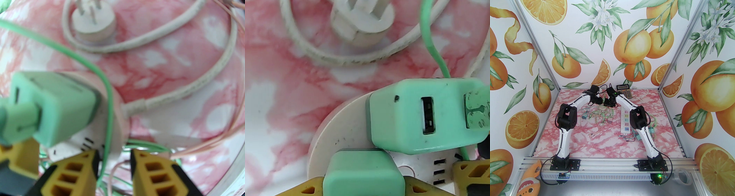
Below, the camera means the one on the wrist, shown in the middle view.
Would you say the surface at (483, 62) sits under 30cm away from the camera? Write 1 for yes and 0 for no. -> 1
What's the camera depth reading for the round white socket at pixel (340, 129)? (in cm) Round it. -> 11cm
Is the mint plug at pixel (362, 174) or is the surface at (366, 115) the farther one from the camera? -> The surface at (366, 115)
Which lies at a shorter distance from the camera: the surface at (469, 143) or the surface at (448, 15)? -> The surface at (469, 143)
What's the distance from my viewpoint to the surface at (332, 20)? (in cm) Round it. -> 13cm
